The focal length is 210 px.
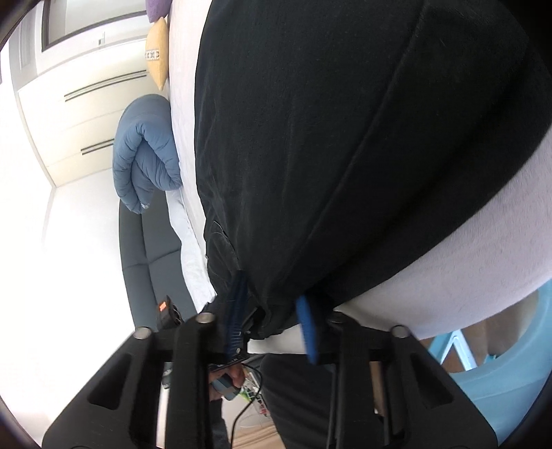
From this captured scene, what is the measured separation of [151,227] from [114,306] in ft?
2.989

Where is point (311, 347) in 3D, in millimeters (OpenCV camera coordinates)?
(16, 48, 76)

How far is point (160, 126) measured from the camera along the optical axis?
3.076 ft

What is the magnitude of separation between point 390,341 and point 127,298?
224.6cm

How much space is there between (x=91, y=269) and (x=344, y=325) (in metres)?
2.581

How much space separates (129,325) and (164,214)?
116.6cm

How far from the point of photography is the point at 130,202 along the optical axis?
50.44 inches

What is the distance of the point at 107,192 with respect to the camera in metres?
2.156

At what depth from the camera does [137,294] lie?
1.563 meters

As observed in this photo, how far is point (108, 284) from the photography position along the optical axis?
1.661 m

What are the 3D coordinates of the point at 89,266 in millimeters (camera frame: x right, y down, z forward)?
(-2001, 418, 1685)

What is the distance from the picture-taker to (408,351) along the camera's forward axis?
0.198 ft

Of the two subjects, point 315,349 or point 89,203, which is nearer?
point 315,349

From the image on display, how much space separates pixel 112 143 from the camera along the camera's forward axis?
2257 millimetres

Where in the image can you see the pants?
[311,138]

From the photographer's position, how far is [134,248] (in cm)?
173.5

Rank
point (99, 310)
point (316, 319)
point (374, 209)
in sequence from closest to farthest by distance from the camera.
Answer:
point (374, 209) < point (316, 319) < point (99, 310)

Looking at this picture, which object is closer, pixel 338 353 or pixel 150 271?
pixel 338 353
